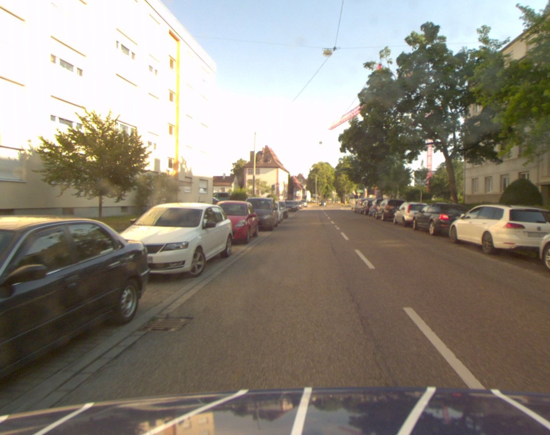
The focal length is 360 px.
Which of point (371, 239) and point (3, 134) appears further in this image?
point (3, 134)

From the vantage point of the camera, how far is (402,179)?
138ft

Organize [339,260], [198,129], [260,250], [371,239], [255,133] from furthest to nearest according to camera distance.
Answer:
[255,133], [198,129], [371,239], [260,250], [339,260]

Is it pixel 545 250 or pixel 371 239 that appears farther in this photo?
pixel 371 239

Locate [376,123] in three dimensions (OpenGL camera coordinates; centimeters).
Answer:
(732, 667, -2513)

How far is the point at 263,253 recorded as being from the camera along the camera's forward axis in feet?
38.2

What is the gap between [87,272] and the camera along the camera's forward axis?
172 inches

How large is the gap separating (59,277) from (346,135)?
23688 mm

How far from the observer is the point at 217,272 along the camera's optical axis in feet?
28.3

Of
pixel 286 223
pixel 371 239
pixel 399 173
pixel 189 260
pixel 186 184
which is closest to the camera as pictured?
pixel 189 260

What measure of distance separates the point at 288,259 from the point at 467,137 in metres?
17.9

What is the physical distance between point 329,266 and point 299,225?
585 inches

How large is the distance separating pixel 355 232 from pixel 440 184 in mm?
54028

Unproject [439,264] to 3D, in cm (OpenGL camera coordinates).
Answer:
(387, -110, -818)

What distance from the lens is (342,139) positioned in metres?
30.1

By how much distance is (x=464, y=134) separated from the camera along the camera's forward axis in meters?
22.3

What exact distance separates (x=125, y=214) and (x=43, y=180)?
6.69 meters

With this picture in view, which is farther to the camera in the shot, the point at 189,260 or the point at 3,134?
the point at 3,134

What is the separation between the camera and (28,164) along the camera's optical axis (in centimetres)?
1672

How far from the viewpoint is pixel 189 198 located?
3390 cm

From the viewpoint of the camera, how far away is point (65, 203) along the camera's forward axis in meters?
19.0

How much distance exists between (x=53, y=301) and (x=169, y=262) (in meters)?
3.34

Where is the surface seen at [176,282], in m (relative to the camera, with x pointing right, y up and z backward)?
(-1.93, -1.31, -7.64)
